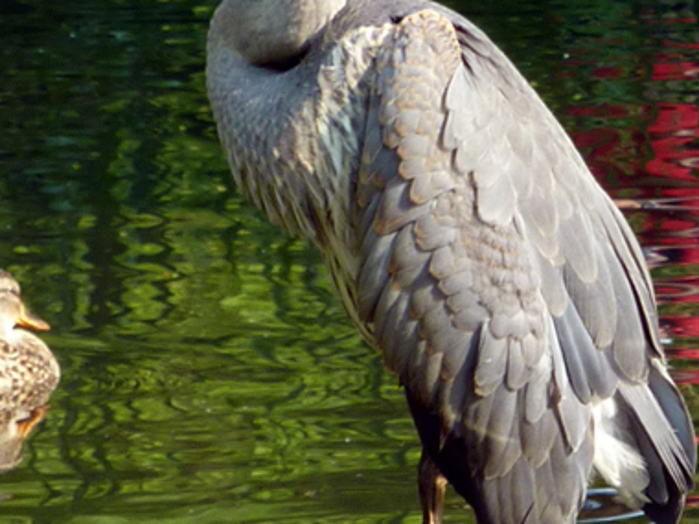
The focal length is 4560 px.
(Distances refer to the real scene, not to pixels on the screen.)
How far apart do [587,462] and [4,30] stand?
2231 centimetres

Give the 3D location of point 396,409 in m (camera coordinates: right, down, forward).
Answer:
(0.17, 0.55, 16.91)

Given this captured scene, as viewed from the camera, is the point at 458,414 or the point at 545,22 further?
the point at 545,22

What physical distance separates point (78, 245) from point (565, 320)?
10.9 metres

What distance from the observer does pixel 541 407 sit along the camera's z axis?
11.4 m

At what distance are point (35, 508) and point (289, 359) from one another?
330 cm

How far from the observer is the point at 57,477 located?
1600cm

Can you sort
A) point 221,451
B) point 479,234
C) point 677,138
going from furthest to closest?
1. point 677,138
2. point 221,451
3. point 479,234

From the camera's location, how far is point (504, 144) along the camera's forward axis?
11.6 m

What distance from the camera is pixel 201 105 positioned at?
2772 cm

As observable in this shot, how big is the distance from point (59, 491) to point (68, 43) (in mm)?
17035

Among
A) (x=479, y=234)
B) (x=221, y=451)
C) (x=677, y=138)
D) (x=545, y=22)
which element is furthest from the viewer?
(x=545, y=22)

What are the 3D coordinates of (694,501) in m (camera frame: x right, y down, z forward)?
(1.09, 0.75, 14.35)

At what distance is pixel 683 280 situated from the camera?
1958 cm

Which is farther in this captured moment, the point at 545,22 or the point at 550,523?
the point at 545,22

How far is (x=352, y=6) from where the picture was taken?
1215 centimetres

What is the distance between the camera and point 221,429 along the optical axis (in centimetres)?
1658

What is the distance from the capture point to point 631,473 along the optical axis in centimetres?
1199

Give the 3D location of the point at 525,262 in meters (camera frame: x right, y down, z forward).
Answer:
(0.44, 0.00, 11.41)

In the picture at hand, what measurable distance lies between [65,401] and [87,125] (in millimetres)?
8902

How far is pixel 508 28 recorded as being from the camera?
1224 inches

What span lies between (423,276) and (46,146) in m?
15.0

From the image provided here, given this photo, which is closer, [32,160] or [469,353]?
[469,353]
